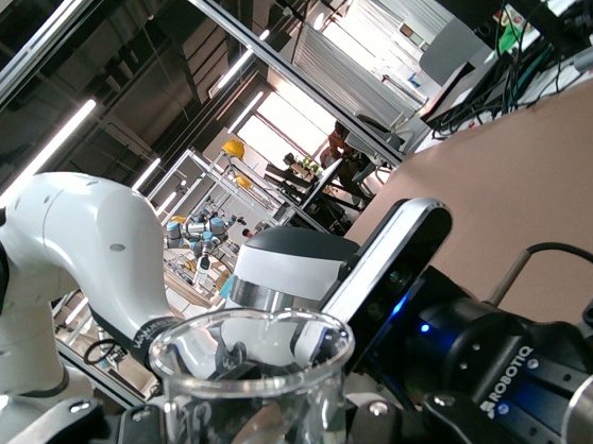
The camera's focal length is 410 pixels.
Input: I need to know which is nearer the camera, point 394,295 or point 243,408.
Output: It's point 243,408.
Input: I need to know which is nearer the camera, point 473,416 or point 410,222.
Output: It's point 473,416.
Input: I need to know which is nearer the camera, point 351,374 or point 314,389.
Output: It's point 314,389.
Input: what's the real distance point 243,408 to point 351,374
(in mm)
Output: roughly 124 mm
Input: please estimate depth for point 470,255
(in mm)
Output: Estimated at 595 mm.
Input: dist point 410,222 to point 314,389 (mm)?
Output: The distance is about 107 mm.
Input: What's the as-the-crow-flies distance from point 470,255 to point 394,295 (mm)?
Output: Approximately 454 mm.
